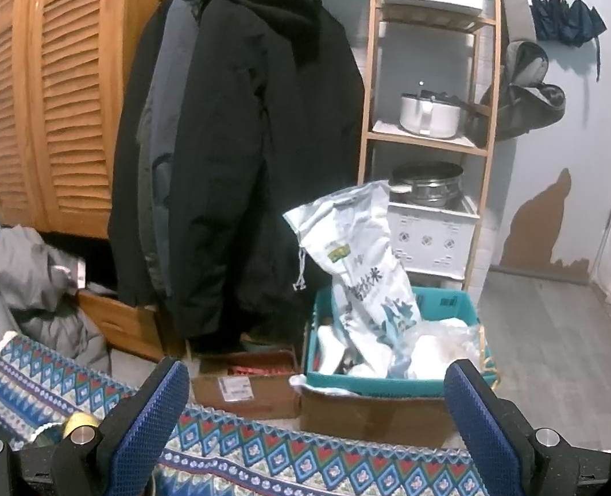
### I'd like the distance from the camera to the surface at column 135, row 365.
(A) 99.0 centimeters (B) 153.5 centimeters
A

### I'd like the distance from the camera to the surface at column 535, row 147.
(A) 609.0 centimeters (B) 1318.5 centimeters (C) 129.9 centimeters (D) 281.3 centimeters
C

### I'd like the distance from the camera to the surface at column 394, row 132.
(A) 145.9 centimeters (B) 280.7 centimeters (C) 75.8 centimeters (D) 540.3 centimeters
C

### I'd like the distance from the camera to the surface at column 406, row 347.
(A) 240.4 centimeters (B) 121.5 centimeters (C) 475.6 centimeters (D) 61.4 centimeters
D

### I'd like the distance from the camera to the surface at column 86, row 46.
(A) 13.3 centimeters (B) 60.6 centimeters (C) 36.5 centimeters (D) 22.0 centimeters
B

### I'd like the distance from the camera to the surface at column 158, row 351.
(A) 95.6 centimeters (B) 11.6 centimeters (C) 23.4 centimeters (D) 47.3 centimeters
A

